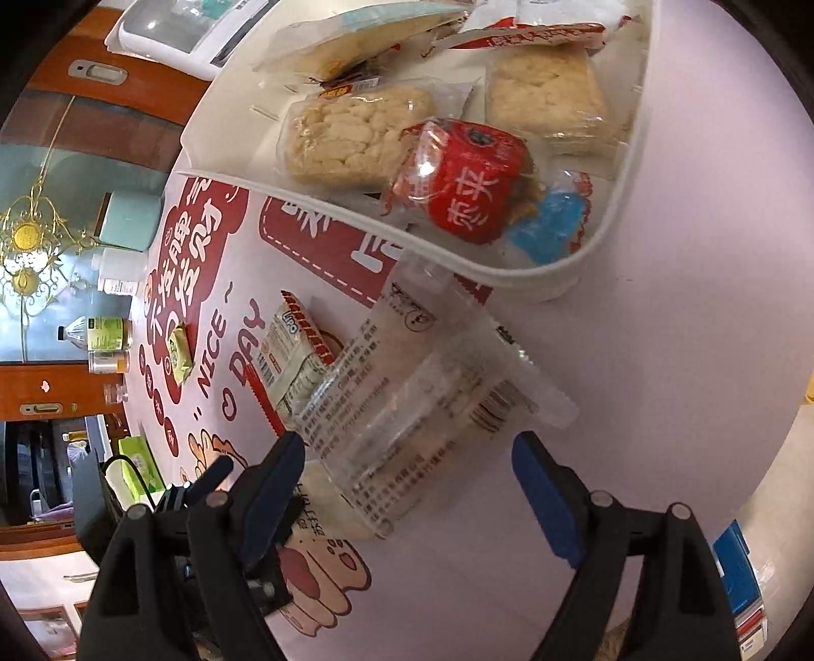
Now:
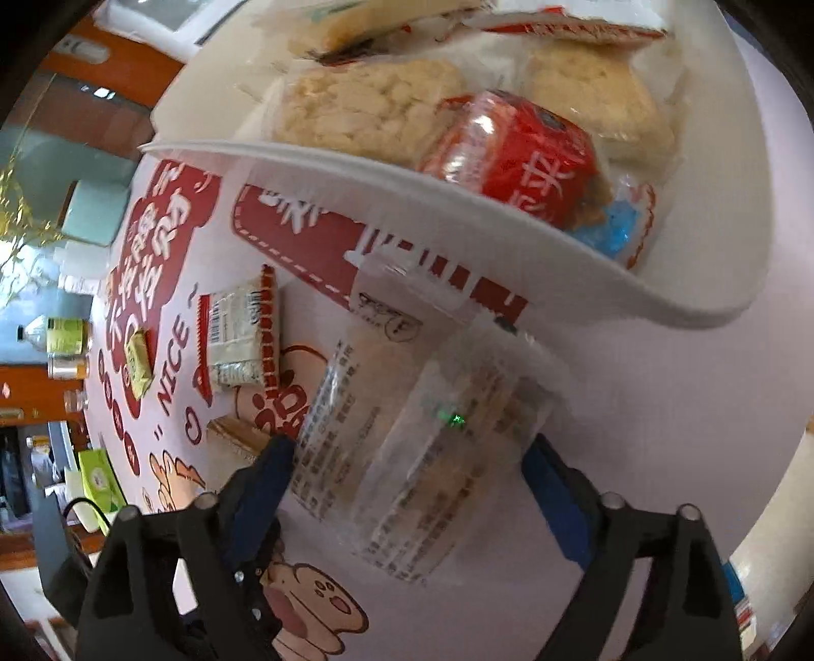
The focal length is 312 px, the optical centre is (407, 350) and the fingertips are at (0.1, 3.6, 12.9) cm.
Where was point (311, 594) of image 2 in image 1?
[324, 552]
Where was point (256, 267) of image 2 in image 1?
[282, 266]
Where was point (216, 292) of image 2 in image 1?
[249, 289]
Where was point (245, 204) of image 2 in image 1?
[269, 213]
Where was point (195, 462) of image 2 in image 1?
[229, 436]
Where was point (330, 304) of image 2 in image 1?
[342, 296]
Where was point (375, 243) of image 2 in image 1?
[374, 245]
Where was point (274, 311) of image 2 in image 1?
[297, 303]
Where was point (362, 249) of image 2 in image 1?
[365, 250]
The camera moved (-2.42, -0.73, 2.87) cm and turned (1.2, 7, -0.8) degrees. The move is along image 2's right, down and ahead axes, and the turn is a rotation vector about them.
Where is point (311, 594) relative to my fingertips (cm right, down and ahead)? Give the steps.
Match in image 1: (324, 552)
Lens distortion: too large to triangulate
Depth by eye ≈ 15.5 cm
Right of the camera ≈ -6.6 cm
Down from the camera ≈ 16.6 cm
Offset = (right, down, depth) - fingertips = (-6.6, 16.6, 15.5) - (0.1, 3.6, 12.9) = (-6.7, 13.0, 2.6) cm
Between the fingers? no
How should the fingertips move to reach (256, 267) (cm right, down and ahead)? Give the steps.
Match in image 1: (282, 266)
Lens distortion: too large to triangulate
Depth by eye ≈ 17.2 cm
Right of the camera ≈ -9.4 cm
Down from the camera ≈ -5.2 cm
Offset = (right, down, depth) - fingertips = (-9.4, -5.2, 17.2) - (0.1, 3.6, 12.9) = (-9.5, -8.8, 4.3) cm
Between the fingers? no
